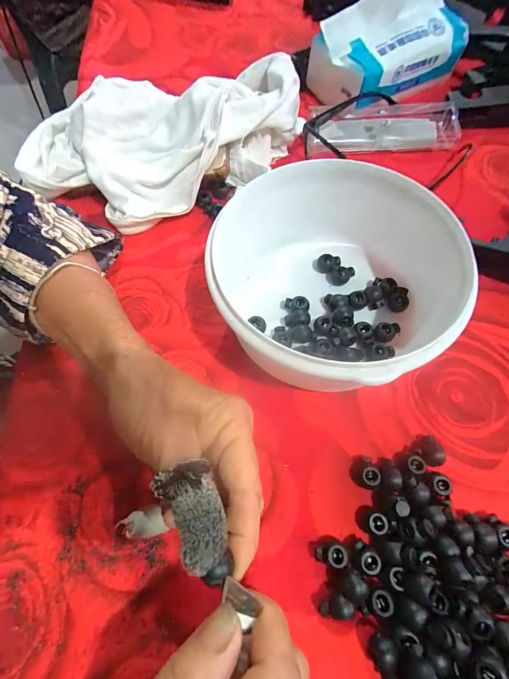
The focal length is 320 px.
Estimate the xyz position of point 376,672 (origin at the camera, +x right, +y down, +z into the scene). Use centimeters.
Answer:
(6.5, 17.7, 16.6)

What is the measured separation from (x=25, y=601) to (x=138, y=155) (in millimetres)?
349

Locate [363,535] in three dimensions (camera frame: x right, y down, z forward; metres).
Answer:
(0.069, 0.123, 0.198)

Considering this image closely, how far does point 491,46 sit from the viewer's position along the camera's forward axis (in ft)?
1.28

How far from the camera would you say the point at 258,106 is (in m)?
0.32

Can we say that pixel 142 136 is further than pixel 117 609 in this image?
Yes

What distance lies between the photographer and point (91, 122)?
311 millimetres

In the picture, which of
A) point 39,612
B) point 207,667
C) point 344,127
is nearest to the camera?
point 207,667

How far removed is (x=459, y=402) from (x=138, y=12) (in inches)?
27.30

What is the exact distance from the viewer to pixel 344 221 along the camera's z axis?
0.27m

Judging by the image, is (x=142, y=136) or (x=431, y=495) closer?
(x=431, y=495)

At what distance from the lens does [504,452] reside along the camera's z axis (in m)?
0.22

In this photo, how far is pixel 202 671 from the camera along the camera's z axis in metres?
0.12

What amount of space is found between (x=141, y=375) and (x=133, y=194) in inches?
7.92

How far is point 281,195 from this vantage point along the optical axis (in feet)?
0.81

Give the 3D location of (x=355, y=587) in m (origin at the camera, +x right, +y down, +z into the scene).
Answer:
(0.056, 0.138, 0.175)

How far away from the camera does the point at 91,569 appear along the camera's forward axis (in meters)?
0.19

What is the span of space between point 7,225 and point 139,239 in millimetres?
99

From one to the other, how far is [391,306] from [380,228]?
2.50 inches

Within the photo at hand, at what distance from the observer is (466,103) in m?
0.36

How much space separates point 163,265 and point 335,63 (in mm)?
301

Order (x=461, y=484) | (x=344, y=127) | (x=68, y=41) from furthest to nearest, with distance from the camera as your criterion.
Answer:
(x=68, y=41), (x=344, y=127), (x=461, y=484)
